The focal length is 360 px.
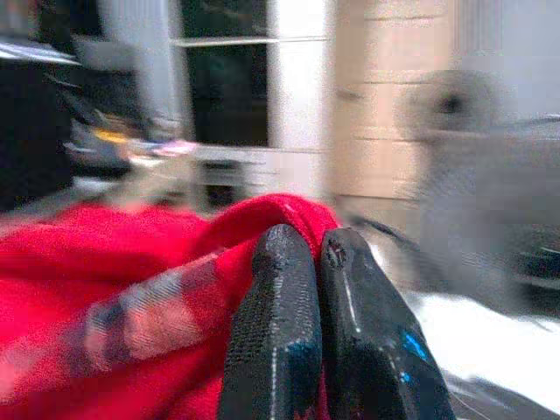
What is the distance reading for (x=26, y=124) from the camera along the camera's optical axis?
0.81m

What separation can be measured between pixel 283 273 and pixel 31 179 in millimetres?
963

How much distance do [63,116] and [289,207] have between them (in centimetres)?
99.4

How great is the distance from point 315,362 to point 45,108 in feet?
3.32

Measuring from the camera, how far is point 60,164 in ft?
2.90

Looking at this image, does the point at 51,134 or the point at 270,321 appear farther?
the point at 51,134

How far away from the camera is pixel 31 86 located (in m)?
0.82

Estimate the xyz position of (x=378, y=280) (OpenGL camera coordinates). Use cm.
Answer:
(1.9, -1.4, -7.1)

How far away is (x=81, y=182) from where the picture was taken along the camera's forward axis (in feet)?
3.12

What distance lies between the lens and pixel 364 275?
71mm

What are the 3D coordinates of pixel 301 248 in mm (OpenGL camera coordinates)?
(4, -8, -80)

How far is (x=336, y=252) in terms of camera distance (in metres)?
0.08

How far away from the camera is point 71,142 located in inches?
36.09

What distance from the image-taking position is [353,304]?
0.06m

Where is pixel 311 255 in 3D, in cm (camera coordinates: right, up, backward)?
(0.7, -1.0, -8.1)

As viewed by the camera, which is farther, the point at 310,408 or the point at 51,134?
the point at 51,134

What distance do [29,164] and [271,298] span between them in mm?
965

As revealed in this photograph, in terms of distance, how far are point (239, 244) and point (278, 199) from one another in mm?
19

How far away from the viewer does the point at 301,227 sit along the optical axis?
3.67 inches
